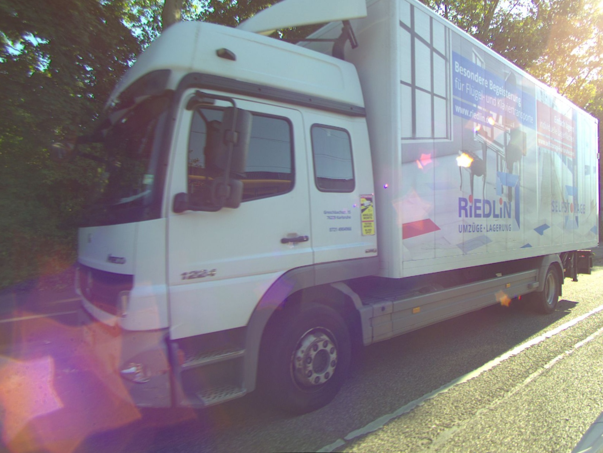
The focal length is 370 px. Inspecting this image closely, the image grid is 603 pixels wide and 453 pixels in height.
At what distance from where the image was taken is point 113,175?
4062 mm

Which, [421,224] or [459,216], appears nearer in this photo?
[421,224]

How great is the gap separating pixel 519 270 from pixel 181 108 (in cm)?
527

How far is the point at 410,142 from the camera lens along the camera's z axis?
365 cm

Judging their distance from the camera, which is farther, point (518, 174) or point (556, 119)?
point (556, 119)

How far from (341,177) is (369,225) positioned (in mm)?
555

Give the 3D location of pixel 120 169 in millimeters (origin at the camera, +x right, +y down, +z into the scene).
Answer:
(-1958, -595, 4142)

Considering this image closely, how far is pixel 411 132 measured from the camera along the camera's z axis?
3690 millimetres

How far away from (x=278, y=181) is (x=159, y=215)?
0.91 meters

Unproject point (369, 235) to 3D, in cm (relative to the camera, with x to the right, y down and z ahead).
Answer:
(65, 8, 349)

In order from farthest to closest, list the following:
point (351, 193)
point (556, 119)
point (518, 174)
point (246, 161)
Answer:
point (556, 119) > point (518, 174) > point (351, 193) > point (246, 161)

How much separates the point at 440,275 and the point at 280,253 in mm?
3384

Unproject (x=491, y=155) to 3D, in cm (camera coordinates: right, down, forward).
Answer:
(244, -88, 471)

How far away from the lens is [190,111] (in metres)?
2.53

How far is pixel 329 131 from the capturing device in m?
3.24

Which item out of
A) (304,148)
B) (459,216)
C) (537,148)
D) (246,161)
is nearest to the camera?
(246,161)

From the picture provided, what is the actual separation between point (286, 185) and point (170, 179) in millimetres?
1035

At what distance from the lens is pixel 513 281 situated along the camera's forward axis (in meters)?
5.38

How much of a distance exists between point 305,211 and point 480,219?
260 centimetres

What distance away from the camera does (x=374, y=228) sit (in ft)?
11.6

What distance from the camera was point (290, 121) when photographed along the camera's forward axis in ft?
9.74

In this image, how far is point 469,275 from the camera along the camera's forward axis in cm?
599

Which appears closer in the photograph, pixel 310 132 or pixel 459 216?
pixel 310 132
